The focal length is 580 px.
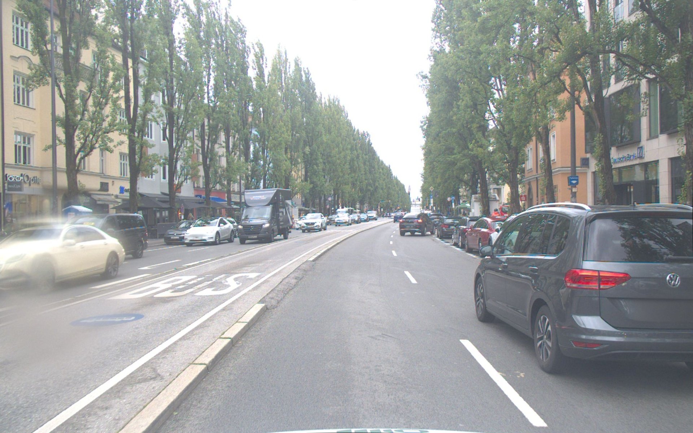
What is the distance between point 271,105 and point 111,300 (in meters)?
68.5

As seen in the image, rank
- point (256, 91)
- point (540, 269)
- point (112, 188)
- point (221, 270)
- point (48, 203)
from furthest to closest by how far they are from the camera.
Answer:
point (256, 91) > point (112, 188) > point (48, 203) > point (221, 270) > point (540, 269)

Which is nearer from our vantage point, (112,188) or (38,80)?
(38,80)

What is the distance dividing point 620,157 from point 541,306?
33.5 metres

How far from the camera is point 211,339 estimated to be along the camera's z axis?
671 centimetres

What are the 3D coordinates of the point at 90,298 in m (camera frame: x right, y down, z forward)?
(-5.10, 1.59, 11.33)

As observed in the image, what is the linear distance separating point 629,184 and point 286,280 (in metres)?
29.2

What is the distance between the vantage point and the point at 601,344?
4.84m

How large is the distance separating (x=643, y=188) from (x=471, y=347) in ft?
100.0

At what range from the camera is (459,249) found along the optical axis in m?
26.3

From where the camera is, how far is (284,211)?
37.9m

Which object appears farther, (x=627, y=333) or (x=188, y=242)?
(x=188, y=242)

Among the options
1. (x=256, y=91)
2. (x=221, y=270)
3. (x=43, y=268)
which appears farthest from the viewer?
(x=256, y=91)

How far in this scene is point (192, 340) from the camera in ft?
22.0

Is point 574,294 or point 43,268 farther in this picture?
point 43,268

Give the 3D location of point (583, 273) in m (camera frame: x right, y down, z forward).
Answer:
(2.06, 0.51, 5.19)

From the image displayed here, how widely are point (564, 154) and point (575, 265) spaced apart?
4799 centimetres

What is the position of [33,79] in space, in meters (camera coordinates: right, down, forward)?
(-18.73, -7.45, 34.22)

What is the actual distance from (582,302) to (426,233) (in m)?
37.4

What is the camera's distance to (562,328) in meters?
5.53

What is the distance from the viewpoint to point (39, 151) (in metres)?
40.2

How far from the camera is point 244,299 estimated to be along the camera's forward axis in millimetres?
10008

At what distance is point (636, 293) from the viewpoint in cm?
479
